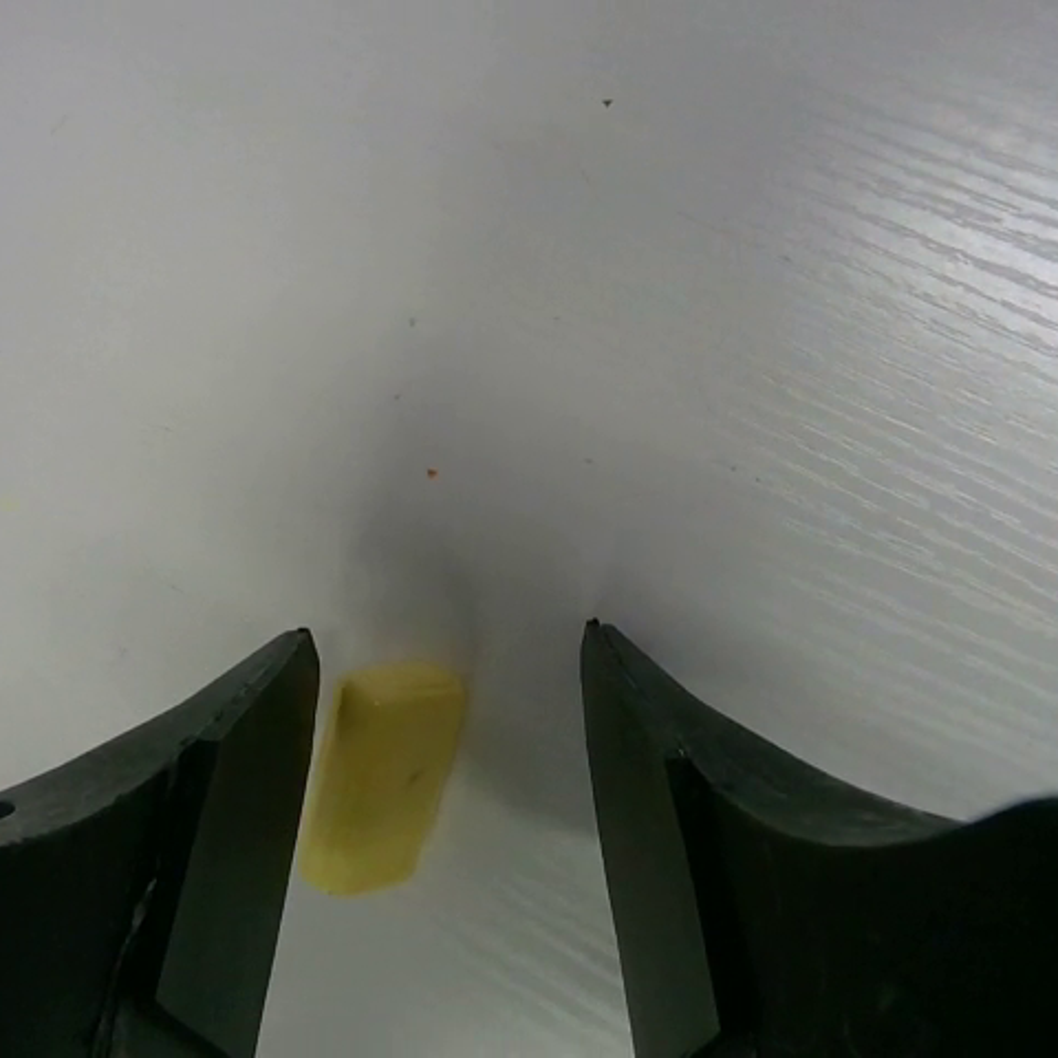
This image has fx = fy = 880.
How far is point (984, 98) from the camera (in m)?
0.122
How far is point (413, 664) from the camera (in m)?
0.160
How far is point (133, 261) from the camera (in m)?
0.168
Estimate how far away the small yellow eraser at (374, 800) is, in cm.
15.6
